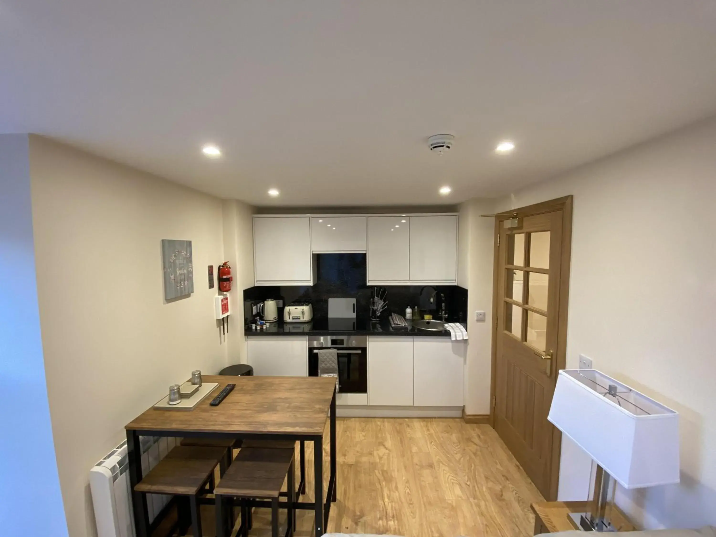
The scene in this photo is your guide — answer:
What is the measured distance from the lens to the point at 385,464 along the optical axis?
2545mm

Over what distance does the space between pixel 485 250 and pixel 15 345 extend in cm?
321

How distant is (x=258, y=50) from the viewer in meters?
0.70

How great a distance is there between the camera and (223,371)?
278cm

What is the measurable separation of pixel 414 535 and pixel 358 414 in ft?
4.75

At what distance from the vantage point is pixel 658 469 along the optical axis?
3.45ft

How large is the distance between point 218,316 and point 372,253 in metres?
1.65

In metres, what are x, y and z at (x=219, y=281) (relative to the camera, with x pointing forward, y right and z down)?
(2.80, -1.27, 0.12)

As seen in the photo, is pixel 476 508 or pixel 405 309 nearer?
pixel 476 508

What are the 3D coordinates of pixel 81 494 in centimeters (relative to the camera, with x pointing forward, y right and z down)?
(140, -127, 104)

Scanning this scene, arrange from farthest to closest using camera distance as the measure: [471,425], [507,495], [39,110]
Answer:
[471,425]
[507,495]
[39,110]

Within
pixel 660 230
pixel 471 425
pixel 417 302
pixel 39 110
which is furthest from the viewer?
pixel 417 302

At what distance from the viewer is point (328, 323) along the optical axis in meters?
3.51

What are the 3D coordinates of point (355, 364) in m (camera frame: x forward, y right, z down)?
(3.23, -0.02, 1.02)

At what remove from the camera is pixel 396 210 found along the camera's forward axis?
3691 mm

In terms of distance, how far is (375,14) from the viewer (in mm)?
599

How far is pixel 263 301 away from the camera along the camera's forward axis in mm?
3609

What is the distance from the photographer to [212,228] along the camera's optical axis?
270cm

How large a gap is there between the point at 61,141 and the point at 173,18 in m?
1.14

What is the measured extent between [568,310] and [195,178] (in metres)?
2.54

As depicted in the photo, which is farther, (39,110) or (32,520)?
(32,520)

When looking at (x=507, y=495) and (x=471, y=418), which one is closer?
(x=507, y=495)

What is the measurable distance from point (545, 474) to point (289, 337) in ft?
7.91
